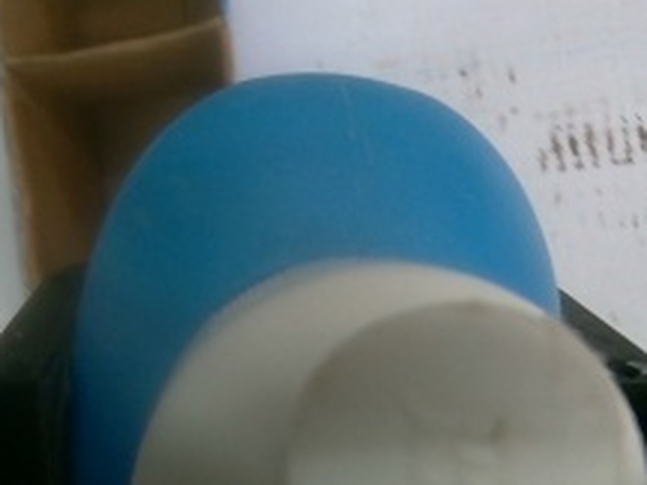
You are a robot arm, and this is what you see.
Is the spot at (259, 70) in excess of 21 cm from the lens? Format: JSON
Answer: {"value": true}
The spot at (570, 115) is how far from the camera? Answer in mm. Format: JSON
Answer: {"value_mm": 456}
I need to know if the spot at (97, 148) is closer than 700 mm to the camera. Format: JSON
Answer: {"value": true}
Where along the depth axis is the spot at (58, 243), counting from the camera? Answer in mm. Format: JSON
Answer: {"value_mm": 294}
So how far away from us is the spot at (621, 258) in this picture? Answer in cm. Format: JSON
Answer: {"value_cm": 46.3}
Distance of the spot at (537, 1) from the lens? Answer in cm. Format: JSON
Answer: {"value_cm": 45.3}
